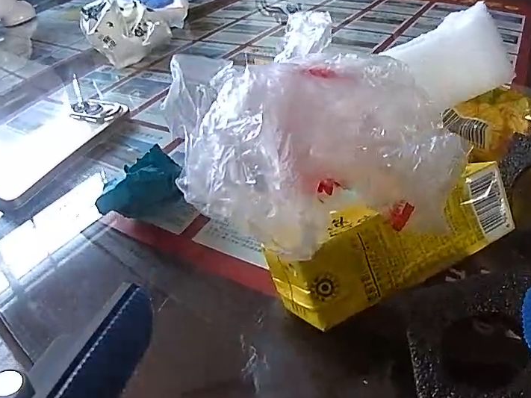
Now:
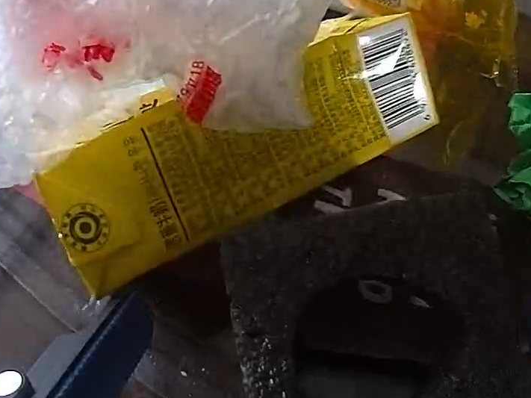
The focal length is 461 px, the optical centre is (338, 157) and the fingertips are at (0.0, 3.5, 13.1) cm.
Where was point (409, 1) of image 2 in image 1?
[491, 143]
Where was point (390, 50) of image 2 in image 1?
[485, 185]
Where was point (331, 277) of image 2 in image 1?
[462, 314]
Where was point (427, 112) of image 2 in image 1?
[508, 222]
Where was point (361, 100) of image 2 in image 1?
[469, 216]
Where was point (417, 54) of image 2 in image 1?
[501, 186]
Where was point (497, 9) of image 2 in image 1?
out of view
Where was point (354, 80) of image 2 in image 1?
[465, 204]
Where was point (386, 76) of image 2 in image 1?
[483, 201]
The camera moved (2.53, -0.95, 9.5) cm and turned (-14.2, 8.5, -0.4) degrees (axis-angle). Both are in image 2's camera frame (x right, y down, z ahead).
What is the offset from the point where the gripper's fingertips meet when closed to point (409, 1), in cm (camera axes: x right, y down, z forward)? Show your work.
Match in image 1: (491, 143)
Lens distortion: too large to triangulate
Depth: about 20.5 cm
Right of the camera: about 3.3 cm
Down from the camera: about -7.3 cm
From the fingertips = (right, down, depth) - fingertips = (3.3, -7.3, 20.5) - (0.0, 3.5, 13.1) = (3.3, -10.8, 7.4) cm
Between the fingers? no
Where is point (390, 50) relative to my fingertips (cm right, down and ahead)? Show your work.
Match in image 1: (485, 185)
Lens distortion: too large to triangulate
Depth: about 14.0 cm
Right of the camera = (x - centre x) * depth / focal length = (390 - 338) * 14.0 / 461 = 1.6 cm
Down from the camera = (y - centre y) * depth / focal length = (50 - 157) * 14.0 / 461 = -3.2 cm
From the fingertips = (right, down, depth) - fingertips = (1.6, -3.2, 14.0) - (0.0, 3.5, 13.1) = (1.6, -6.7, 0.9) cm
Between the fingers? no
